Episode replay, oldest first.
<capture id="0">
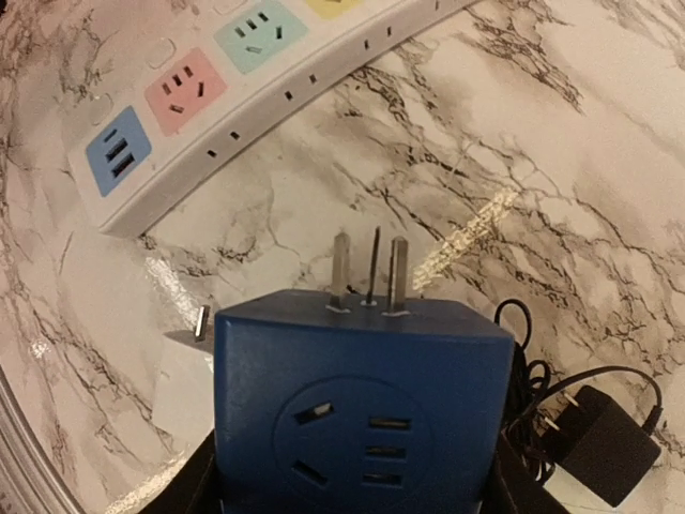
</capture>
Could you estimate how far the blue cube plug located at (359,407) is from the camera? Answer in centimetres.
Approx. 6.4 cm.

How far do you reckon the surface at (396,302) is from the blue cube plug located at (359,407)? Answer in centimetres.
Approx. 3.2 cm.

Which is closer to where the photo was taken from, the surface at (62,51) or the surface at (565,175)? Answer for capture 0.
The surface at (565,175).

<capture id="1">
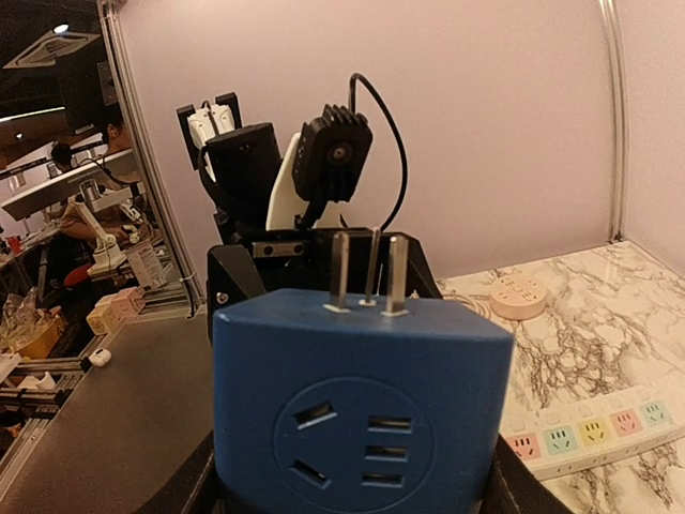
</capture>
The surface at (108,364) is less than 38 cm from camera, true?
Nope.

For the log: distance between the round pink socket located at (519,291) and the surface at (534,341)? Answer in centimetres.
Approx. 10.1 cm.

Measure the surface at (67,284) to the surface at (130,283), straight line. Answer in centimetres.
Approx. 203.5 cm.

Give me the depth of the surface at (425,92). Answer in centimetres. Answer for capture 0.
Approx. 15.7 cm.

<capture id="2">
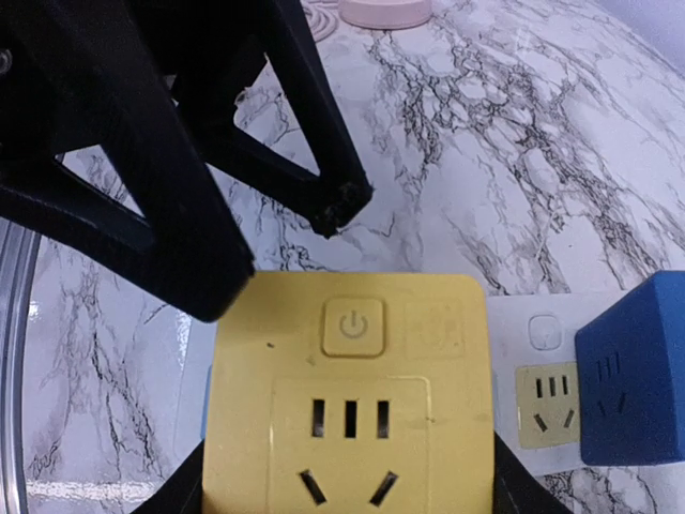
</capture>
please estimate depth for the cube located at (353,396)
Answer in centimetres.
Approx. 6.8 cm.

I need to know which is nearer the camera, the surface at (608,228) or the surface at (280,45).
The surface at (280,45).

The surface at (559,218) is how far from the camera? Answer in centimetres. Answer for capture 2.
Approx. 19.6 cm.

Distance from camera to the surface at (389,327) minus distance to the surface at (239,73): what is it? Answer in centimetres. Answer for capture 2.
Approx. -3.4 cm.

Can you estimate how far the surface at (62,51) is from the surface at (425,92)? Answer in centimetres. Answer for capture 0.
Approx. 27.0 cm.

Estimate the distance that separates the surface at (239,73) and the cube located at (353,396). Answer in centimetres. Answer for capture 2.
Approx. 10.1 cm.

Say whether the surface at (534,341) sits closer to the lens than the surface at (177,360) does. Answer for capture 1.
Yep.

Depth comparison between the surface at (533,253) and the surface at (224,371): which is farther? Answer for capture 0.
The surface at (533,253).

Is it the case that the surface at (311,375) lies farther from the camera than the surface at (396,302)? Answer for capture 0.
Nope.

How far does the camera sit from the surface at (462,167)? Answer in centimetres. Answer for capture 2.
Approx. 22.1 cm.

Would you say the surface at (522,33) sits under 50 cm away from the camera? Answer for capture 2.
Yep.

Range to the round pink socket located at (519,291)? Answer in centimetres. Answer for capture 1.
Approx. 56.1 cm.

